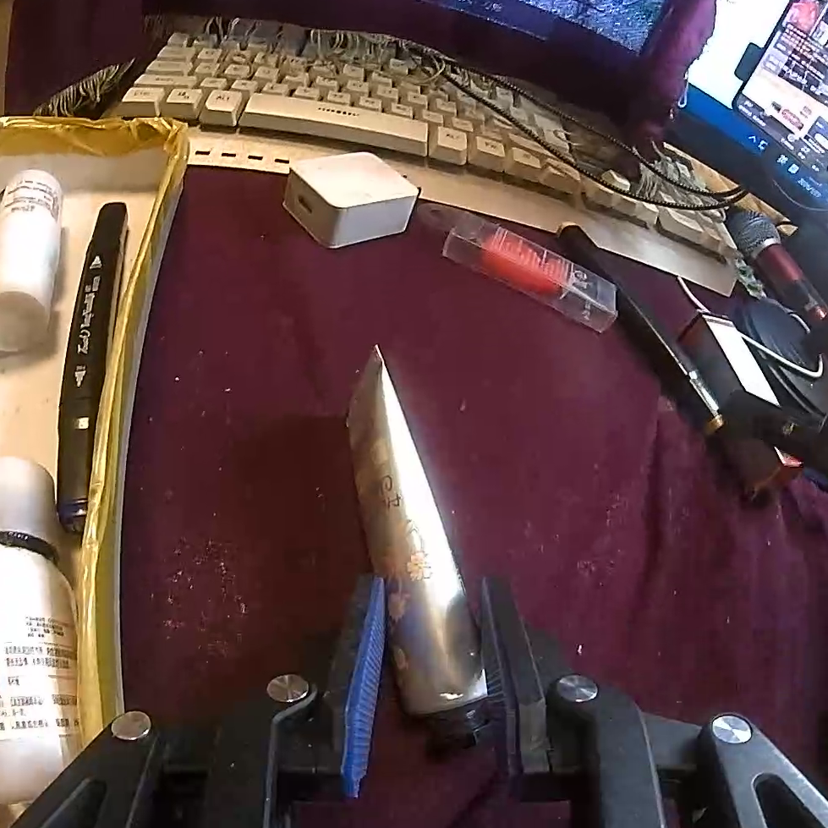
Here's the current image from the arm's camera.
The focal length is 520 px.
Prompt: Which word wrongly describes where the white adapter is relative to the red insert, left or right?
Response: Right.

Prompt: Suppose someone mistakenly exchanged the positions of the white adapter and the red insert. Would the red insert end up on the left or right of the white adapter from this camera's view?
Response: Left.

